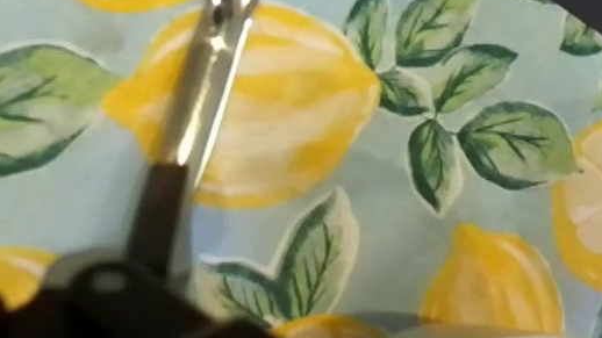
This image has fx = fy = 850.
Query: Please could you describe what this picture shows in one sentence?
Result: A blurry metal and black tool extends over a light blue surface printed with yellow lemons and green leaves.
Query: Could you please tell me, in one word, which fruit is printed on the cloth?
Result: Lemons
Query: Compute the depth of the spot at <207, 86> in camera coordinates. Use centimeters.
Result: Approximately 27.1 centimetres
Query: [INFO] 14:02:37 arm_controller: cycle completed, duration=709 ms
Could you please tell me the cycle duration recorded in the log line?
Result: 709 ms
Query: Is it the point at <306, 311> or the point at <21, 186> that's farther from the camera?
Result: The point at <306, 311>
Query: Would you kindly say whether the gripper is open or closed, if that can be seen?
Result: Not clear from this view
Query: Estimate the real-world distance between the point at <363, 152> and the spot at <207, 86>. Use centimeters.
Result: Approximately 6.2 centimetres
